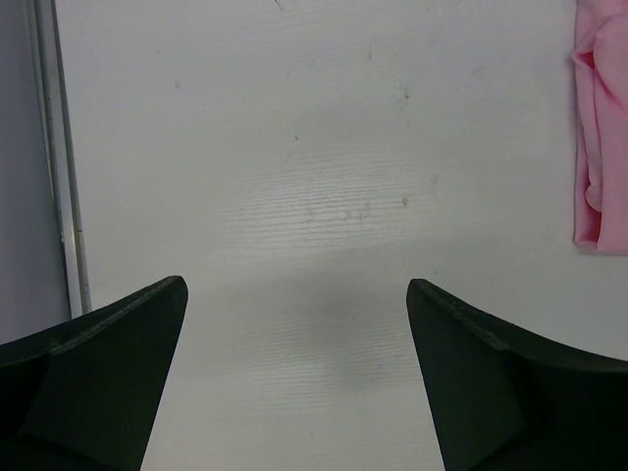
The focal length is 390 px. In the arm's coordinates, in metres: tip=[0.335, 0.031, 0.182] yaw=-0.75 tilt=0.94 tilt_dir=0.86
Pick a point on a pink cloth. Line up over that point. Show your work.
Pink cloth: at (601, 56)
Going straight down, the gripper lands at: (315, 274)
Gap right in the picture ≈ 0.215 m
Gap up in the picture ≈ 0.164 m
Picture right, in the arm's axes = (cos(yaw), sin(yaw)) = (cos(-0.75), sin(-0.75)) = (0.732, -0.682)
Picture up, in the arm's axes = (-sin(yaw), cos(yaw)) = (0.682, 0.732)
Move = gap right * picture right + gap up * picture up = 0.215 * (0.732, -0.682) + 0.164 * (0.682, 0.732) = (0.269, -0.027) m
Goal = tip + move = (0.335, 0.031) + (0.269, -0.027) = (0.604, 0.004) m
Length of the move = sqrt(0.269^2 + (-0.027)^2) = 0.270 m
Lined up already (within 0.02 m)? 0.270 >= 0.02, so no
